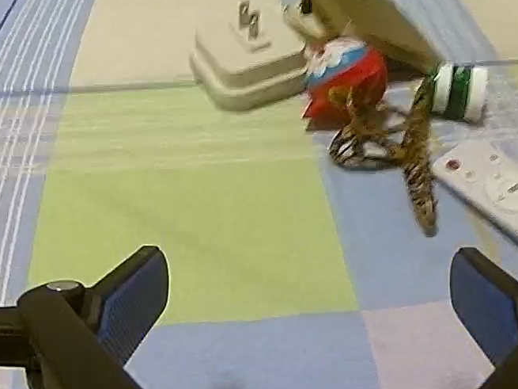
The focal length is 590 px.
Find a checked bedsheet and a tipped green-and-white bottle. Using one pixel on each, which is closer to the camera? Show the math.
Checked bedsheet: at (199, 245), depth ≈ 26.7 cm
Tipped green-and-white bottle: at (456, 90), depth ≈ 33.3 cm
Compare the depths: 26.7 < 33.3
Closer to the camera: checked bedsheet
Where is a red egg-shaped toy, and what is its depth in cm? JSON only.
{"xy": [349, 74], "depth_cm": 31.4}
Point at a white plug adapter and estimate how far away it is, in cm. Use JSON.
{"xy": [247, 66], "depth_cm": 33.6}
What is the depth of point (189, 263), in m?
0.258
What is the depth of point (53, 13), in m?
0.423
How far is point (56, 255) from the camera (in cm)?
25.5
